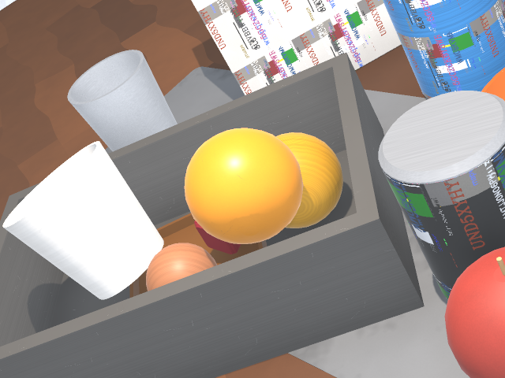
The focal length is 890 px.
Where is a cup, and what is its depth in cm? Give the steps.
Location: (87, 224)
Endpoints: (53, 265), (129, 189)
Span in pixels = sqrt((129 - 53)^2 + (265 - 189)^2) = 107 px
Physical span: about 7.2 cm
Distance = focal length * physical span / span in pixels = 890 * 7.2 / 107 = 59.9 cm
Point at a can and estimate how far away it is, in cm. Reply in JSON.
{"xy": [450, 178], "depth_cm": 44.5}
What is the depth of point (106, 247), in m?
0.59
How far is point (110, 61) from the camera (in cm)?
75.7
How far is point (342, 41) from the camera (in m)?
0.77
